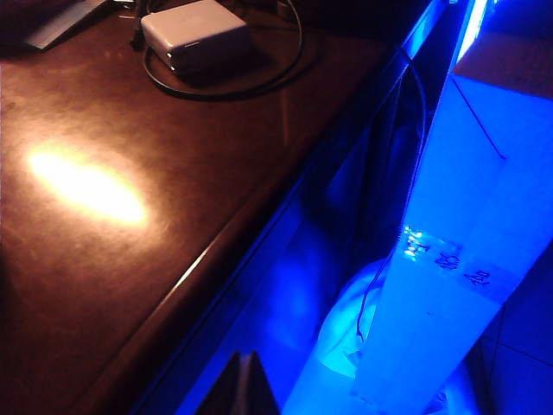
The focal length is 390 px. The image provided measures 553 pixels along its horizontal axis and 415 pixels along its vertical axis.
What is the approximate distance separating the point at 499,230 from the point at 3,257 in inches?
14.36

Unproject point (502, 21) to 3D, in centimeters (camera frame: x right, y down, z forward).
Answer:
(19.2, -16.0, 34.1)

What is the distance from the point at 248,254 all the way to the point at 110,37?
1.083 ft

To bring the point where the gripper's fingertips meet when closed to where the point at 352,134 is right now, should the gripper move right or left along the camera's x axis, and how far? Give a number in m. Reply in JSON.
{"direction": "right", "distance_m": 0.070}

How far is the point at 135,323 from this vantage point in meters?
0.190

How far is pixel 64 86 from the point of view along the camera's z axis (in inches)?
14.00

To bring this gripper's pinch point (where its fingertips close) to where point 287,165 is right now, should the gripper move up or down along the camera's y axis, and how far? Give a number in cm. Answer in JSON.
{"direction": "up", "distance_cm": 6.5}

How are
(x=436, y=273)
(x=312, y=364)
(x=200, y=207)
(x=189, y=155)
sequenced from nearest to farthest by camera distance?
(x=200, y=207) → (x=189, y=155) → (x=436, y=273) → (x=312, y=364)

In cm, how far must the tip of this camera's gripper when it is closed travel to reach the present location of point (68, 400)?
11.7

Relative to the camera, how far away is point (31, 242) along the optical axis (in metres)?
0.228

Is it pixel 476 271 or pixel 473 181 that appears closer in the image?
pixel 473 181

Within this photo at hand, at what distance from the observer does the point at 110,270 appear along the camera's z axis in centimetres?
21.3

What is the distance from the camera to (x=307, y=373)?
3.005 feet

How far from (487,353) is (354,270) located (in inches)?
14.82

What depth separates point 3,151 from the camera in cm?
29.0

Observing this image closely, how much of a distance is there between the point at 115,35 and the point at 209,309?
13.99 inches

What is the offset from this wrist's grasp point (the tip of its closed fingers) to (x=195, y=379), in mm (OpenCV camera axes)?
(-38, 58, 122)

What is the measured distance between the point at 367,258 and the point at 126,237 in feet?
3.080

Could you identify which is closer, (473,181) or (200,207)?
(200,207)

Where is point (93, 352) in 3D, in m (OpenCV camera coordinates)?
(-0.086, 0.067, 0.181)

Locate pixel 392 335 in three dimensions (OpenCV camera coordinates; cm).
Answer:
(15.4, 18.0, 54.7)

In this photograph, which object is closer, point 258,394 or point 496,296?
point 258,394

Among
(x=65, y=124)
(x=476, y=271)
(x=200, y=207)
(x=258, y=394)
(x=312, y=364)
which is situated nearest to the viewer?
(x=258, y=394)

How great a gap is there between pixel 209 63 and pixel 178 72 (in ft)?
0.099

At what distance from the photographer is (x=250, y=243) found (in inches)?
9.20

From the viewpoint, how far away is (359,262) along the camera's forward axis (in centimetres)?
108.3

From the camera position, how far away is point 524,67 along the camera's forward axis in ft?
0.931
